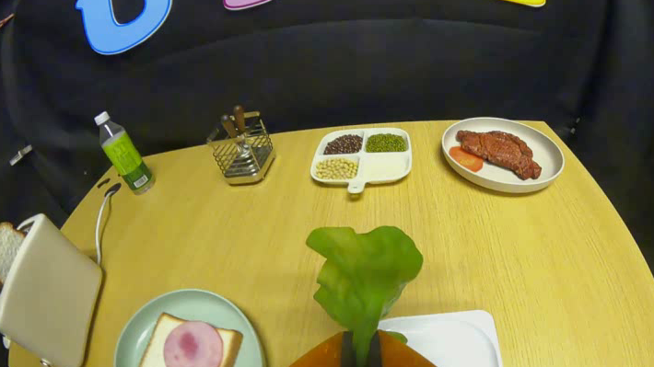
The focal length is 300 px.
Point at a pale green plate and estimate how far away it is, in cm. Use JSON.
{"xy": [198, 305], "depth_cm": 30.1}
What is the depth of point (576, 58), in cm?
50.5
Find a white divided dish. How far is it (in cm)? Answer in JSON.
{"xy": [382, 167], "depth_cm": 46.6}
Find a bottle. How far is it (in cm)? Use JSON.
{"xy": [121, 151], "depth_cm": 45.4}
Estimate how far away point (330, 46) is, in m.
0.520
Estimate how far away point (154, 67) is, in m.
0.499
